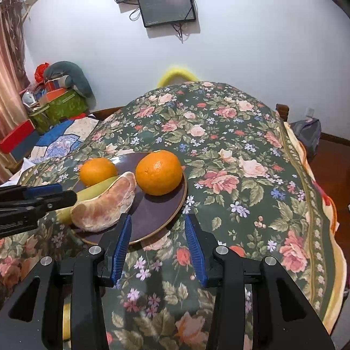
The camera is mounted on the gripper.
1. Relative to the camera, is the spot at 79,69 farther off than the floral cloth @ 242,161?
yes
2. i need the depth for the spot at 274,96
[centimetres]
113.8 cm
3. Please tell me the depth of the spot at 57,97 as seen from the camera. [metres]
1.114 m
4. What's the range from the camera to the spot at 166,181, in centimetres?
21.3 cm
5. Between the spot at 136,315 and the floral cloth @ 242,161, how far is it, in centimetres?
28.6 cm
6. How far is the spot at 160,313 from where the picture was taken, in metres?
0.124 m
